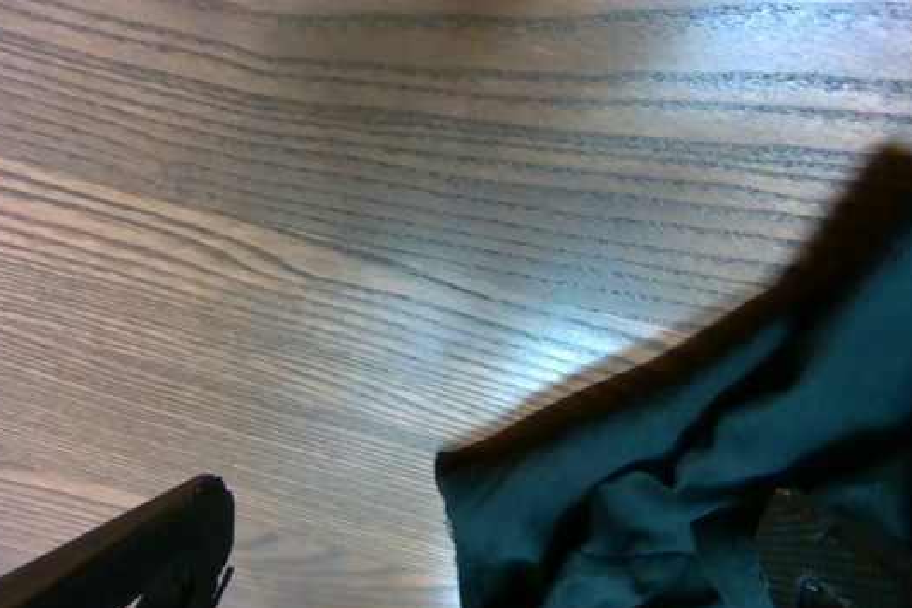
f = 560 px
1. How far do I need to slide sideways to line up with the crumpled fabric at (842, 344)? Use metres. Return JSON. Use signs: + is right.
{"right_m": 0.097}
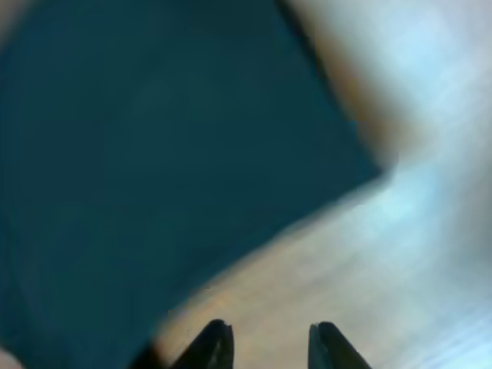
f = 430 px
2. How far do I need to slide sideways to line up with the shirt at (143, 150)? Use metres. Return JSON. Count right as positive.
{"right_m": -0.138}
